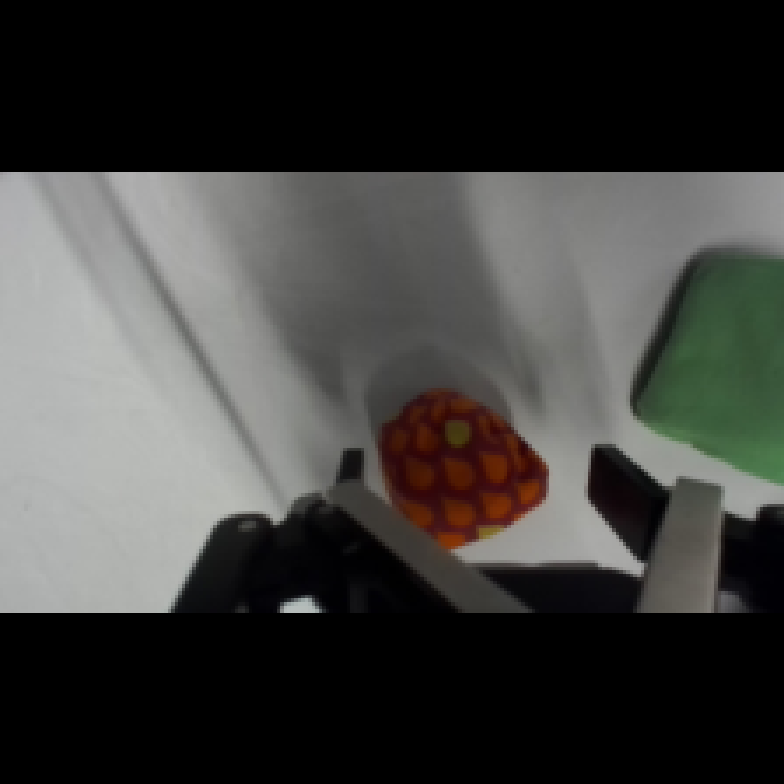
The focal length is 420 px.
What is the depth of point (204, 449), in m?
0.21
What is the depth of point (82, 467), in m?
0.21
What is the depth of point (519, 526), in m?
0.22
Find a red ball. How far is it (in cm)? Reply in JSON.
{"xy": [460, 467], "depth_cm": 15.4}
